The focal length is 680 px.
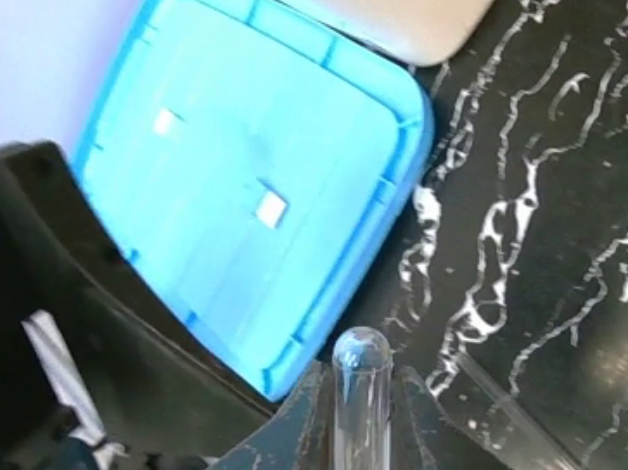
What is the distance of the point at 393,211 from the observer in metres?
0.398

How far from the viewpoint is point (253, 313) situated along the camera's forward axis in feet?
1.508

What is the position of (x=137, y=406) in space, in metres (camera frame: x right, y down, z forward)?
(-0.054, 0.053, 0.211)

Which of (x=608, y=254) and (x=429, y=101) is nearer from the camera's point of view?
(x=608, y=254)

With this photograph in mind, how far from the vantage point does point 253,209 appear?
476 mm

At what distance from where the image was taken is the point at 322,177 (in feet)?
1.449

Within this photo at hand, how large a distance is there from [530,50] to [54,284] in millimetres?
281

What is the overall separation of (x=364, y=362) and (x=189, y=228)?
1.310 ft

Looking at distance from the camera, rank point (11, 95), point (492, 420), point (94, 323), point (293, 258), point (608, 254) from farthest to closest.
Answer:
point (11, 95) → point (293, 258) → point (492, 420) → point (608, 254) → point (94, 323)

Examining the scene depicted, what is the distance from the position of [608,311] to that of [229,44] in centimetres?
35.1

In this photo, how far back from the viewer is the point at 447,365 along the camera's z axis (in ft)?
1.192

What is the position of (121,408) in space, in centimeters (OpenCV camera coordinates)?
(-6.0, 5.5, 21.5)

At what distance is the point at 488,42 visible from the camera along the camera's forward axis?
1.281ft

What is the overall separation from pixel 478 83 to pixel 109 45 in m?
0.368

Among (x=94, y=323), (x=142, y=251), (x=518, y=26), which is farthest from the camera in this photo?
(x=142, y=251)

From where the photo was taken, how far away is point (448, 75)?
0.404 m

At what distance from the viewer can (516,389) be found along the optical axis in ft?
1.096

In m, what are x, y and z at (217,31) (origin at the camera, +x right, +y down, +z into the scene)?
(-0.073, -0.155, 0.546)

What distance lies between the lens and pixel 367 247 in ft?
1.312

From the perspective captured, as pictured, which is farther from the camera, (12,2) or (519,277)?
(12,2)

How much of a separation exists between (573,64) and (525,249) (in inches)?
3.94

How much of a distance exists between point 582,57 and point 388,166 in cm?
12.2

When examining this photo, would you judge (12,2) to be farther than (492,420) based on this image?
Yes
